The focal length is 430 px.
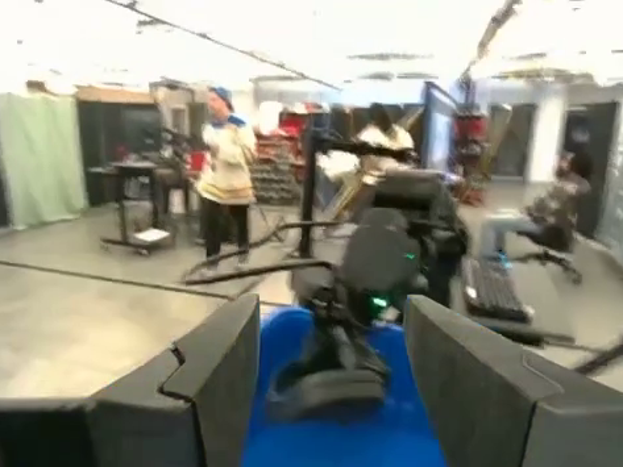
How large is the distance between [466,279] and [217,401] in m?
1.324

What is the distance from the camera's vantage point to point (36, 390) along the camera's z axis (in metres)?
2.230

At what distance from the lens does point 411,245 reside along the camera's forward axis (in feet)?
1.188

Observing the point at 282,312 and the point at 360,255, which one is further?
the point at 282,312

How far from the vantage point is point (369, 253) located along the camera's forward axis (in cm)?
36.9

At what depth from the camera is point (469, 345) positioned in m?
0.077

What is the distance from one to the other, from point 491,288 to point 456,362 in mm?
1258

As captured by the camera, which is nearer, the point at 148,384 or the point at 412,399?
the point at 148,384

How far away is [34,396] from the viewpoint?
2181 millimetres

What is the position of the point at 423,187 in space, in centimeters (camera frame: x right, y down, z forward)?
(10.1, -4.2, 39.2)

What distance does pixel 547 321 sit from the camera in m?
1.064

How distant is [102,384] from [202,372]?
264.9cm

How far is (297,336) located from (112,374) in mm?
2037

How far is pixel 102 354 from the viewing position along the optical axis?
2.600m

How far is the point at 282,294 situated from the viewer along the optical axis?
12.087ft

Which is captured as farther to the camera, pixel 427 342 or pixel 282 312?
pixel 282 312

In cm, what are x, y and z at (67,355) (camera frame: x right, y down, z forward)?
(-151.9, 76.4, 257.1)
